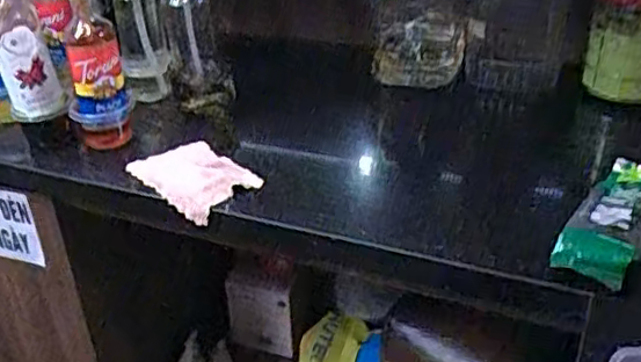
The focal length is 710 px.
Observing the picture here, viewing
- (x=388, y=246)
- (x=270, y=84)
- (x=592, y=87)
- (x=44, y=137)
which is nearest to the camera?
(x=388, y=246)

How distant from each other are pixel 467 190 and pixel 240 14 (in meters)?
0.560

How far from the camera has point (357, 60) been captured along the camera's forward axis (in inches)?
48.23

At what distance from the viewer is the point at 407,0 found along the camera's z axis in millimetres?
1164

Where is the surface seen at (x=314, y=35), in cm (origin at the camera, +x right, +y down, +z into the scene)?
(-1.3, -25.3, 127.1)

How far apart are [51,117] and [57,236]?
213 mm

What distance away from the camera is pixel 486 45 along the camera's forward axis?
1.194 metres

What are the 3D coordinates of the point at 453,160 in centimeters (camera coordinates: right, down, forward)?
(25.2, -3.7, 142.9)

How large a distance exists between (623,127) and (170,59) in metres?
0.743

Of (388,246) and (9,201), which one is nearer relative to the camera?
(388,246)

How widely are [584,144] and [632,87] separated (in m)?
0.175

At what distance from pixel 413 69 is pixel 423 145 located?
230 mm

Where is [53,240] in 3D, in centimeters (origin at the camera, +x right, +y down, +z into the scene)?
(-44.3, 9.8, 113.4)

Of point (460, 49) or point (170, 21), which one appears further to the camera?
point (460, 49)

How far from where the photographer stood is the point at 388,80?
1.250 m

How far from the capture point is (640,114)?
4.120ft

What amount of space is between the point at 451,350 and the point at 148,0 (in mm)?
721

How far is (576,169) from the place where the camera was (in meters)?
1.383

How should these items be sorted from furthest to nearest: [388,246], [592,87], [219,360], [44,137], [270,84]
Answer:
[219,360], [270,84], [592,87], [44,137], [388,246]

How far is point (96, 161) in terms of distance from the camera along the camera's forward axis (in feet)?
3.380

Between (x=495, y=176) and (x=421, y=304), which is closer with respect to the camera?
(x=421, y=304)

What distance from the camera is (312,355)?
4.565 feet

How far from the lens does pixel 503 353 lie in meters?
1.077
